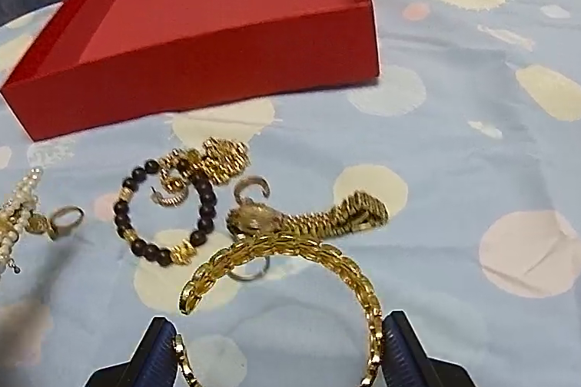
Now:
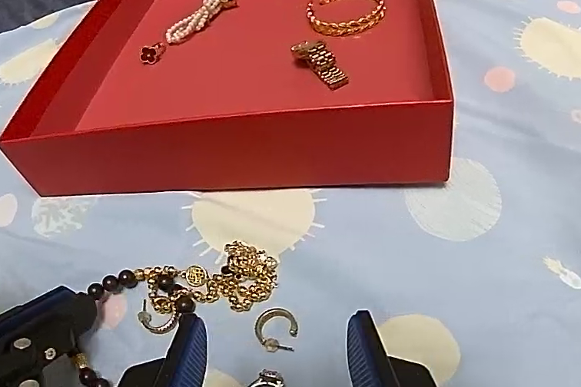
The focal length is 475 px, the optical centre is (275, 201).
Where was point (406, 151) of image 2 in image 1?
[340, 55]
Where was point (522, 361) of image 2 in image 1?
[461, 187]
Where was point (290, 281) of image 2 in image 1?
[259, 159]
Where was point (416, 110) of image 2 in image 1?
[344, 12]
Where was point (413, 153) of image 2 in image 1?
[347, 56]
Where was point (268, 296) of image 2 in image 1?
[243, 171]
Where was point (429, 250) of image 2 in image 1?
[370, 124]
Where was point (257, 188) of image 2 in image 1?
[225, 101]
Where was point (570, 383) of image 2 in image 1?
[507, 199]
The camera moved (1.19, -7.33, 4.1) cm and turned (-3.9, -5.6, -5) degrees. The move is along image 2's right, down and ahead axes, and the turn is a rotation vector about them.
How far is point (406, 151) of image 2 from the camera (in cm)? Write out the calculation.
Same point in image 1: (340, 55)
Lens distortion: too large to triangulate
Depth ≈ 19.9 cm
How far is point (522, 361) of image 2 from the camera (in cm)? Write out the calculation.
Same point in image 1: (461, 187)
Lens distortion: too large to triangulate
Depth ≈ 15.7 cm
